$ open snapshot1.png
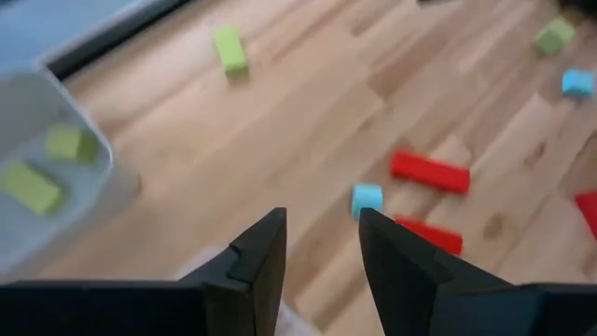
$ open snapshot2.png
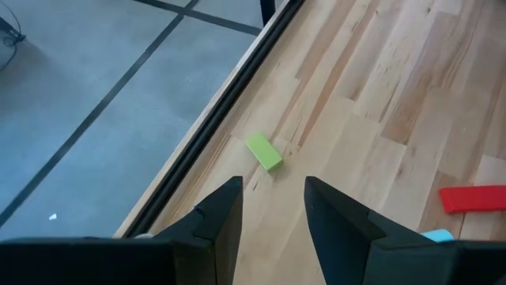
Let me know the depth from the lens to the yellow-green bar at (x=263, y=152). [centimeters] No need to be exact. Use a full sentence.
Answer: The z-distance from the camera to the yellow-green bar at (x=263, y=152) is 38 centimeters.
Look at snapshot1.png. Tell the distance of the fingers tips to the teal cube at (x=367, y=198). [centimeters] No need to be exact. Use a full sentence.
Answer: The distance separating the teal cube at (x=367, y=198) from the fingertips is 23 centimeters.
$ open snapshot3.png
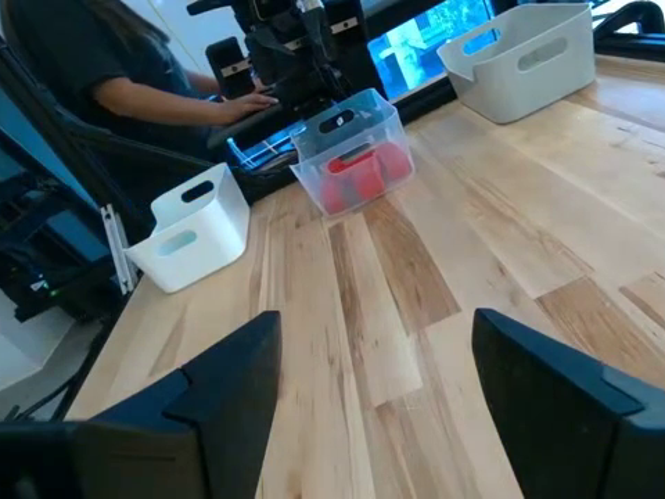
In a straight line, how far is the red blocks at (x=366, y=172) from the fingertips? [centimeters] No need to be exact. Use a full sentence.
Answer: Measured from the fingertips, the red blocks at (x=366, y=172) are 42 centimeters away.
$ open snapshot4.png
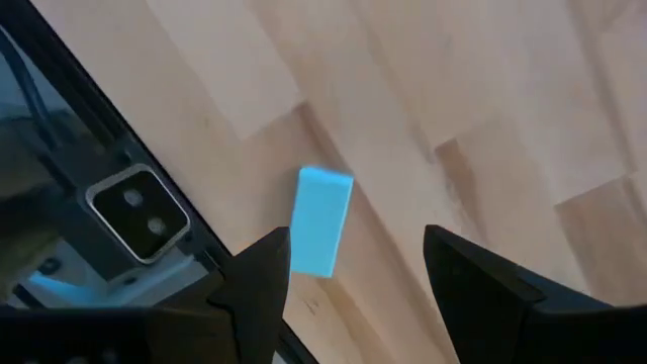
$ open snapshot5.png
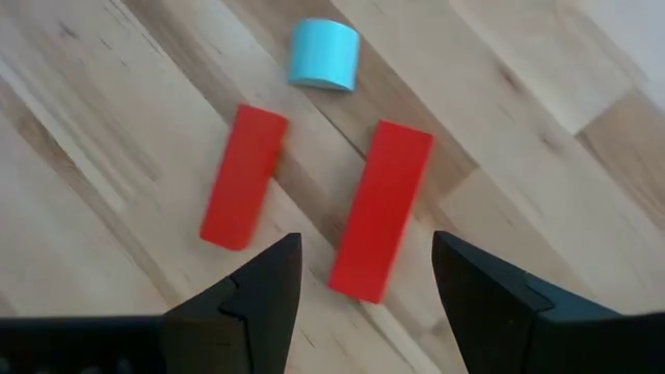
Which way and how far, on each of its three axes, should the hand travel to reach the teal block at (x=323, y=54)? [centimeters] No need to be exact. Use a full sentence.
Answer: In the tool frame, the teal block at (x=323, y=54) is offset from the fingertips by 2 centimeters left, 6 centimeters up and 8 centimeters forward.
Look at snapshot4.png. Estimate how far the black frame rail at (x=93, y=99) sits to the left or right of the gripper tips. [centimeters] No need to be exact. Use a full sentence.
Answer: Measured left/right from the fingertips, the black frame rail at (x=93, y=99) sits 14 centimeters left.
